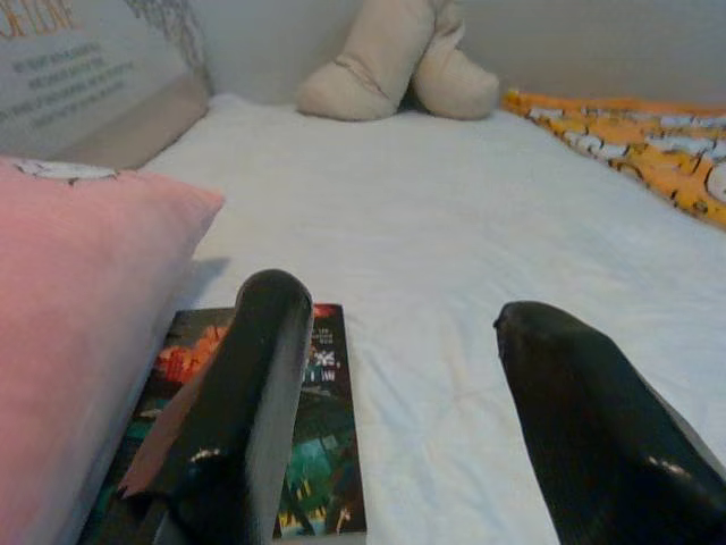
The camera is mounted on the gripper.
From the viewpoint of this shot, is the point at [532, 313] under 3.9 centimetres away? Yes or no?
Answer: No.
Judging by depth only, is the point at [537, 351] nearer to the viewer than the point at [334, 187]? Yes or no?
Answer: Yes.
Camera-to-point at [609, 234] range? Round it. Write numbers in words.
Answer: Fifty-nine centimetres.
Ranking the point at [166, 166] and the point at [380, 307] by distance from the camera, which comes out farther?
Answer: The point at [166, 166].
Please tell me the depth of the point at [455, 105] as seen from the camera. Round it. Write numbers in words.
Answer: One hundred seven centimetres.
